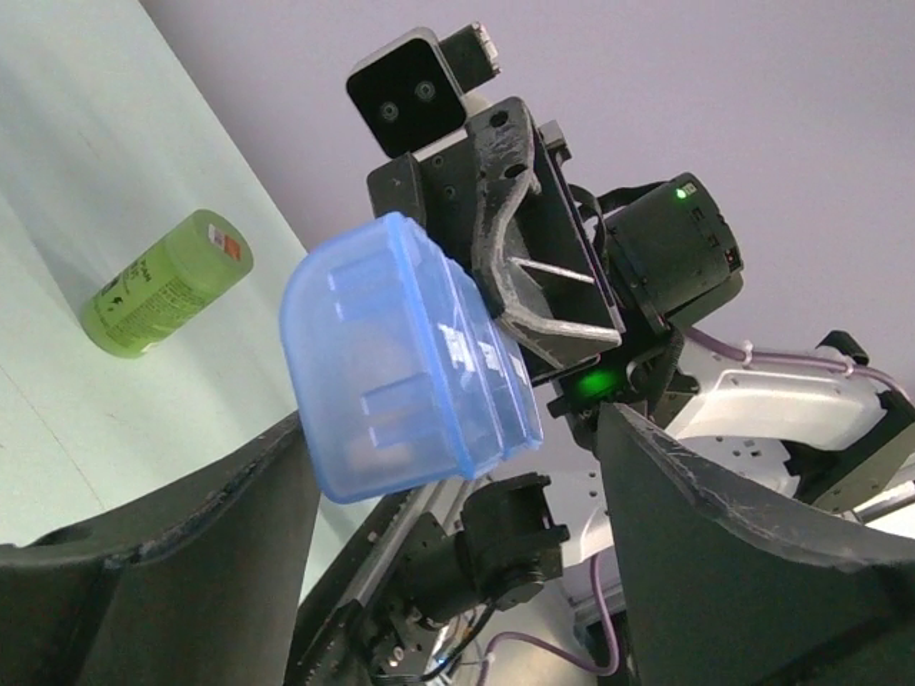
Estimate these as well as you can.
Identify whether the green bottle is left or right of the gripper in the image.
1. left 2. right
=> 1
If I wanted my jaws lined up with the translucent blue pill box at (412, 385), how far would I slide sideways?
=> 0.7 cm left
How far ahead of the fingertips, along the approach axis, is the green bottle?
1. 19.5 cm 2. 8.0 cm 3. 12.5 cm
=> 1
